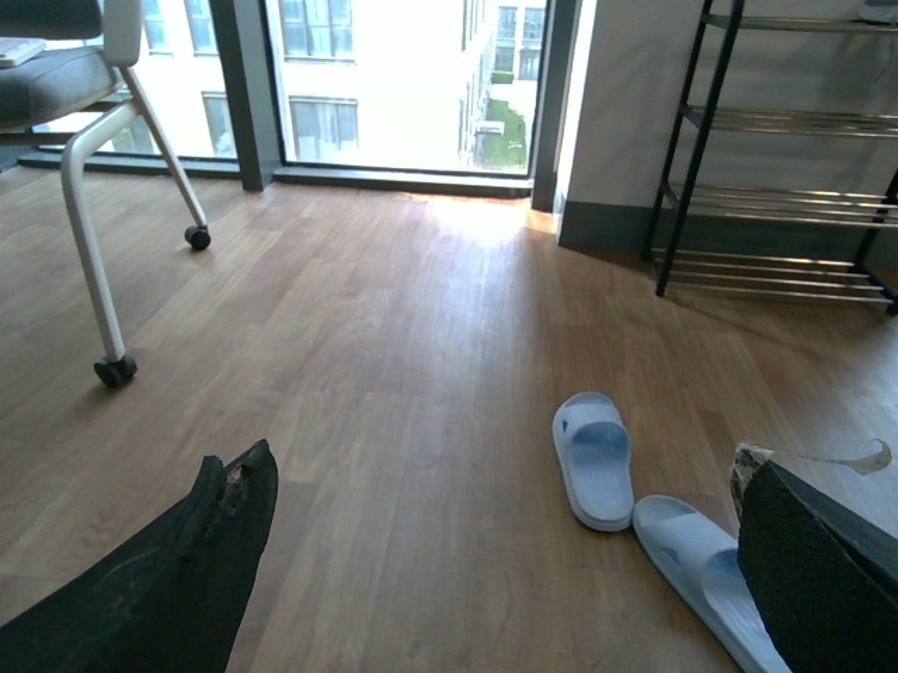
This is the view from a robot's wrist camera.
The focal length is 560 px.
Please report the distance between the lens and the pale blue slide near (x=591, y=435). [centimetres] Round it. roughly 76 cm
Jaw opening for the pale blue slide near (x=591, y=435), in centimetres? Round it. roughly 10 cm
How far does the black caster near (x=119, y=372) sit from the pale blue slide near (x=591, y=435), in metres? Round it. roughly 0.74 m
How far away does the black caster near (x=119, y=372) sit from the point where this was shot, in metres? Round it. roughly 0.90 m
